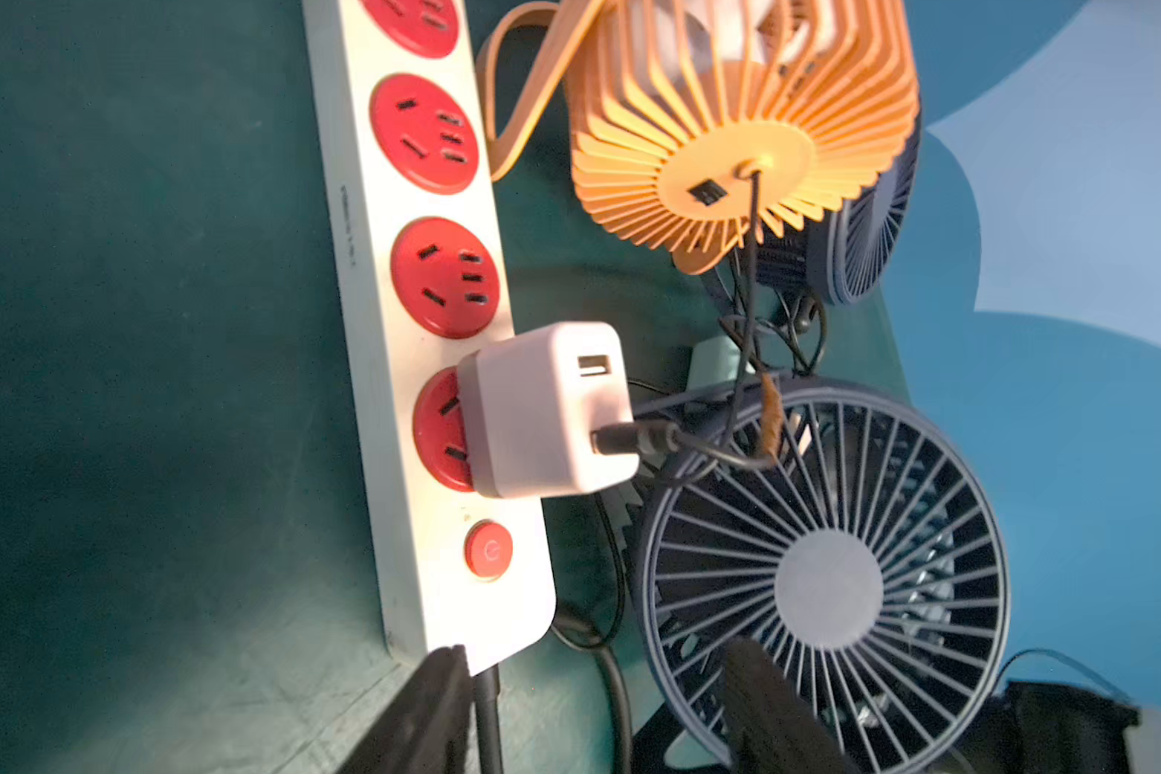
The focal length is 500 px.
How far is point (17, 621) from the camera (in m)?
0.100
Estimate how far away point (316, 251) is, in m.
0.150
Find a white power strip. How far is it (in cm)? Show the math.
Pixel: (460, 546)
Endpoints: (340, 284), (502, 262)
Span in pixels = √((502 - 340)² + (284 - 262)²) = 163 px
True span ≈ 4.7 cm
Depth = focal length · true span / span in pixels = 500 · 4.7 / 163 = 14.4 cm
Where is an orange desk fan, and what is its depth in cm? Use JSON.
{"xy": [728, 51], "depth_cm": 14.7}
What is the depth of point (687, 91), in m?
0.152
